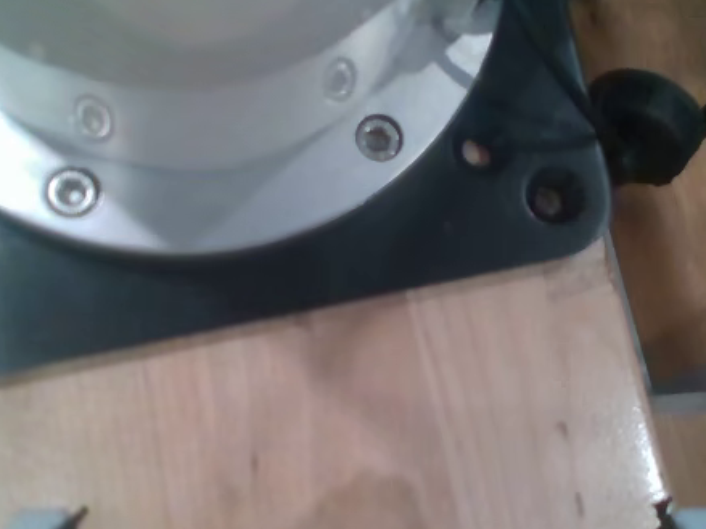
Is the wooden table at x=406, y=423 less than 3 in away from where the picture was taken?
no
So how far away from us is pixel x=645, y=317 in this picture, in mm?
Around 953 mm.
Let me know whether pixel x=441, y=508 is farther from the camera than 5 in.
yes
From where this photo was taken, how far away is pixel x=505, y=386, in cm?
19.1 cm from the camera.
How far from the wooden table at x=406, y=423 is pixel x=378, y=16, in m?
About 0.104 m apart.
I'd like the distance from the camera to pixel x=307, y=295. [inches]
About 6.6 in from the camera.
